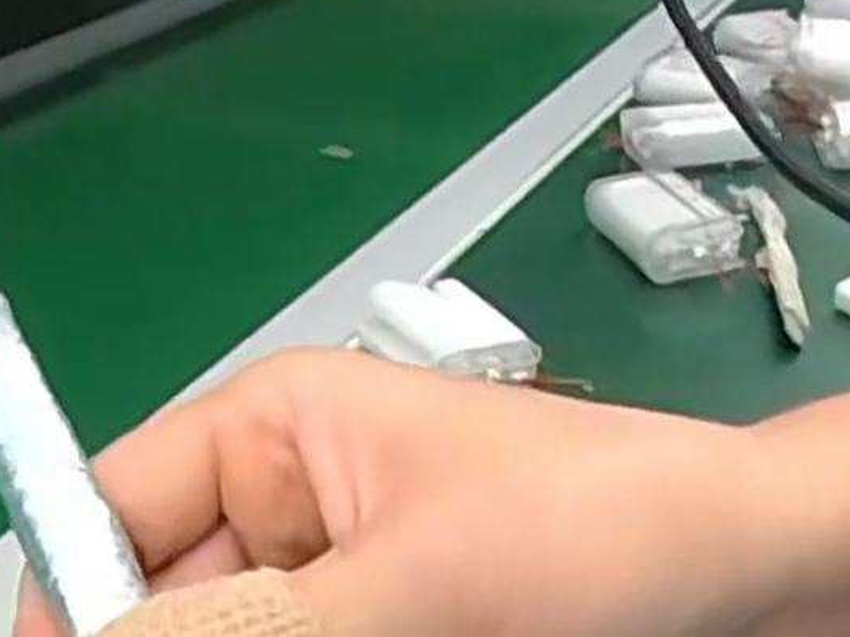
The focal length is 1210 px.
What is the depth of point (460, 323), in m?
0.399
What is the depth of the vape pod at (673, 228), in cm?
48.2
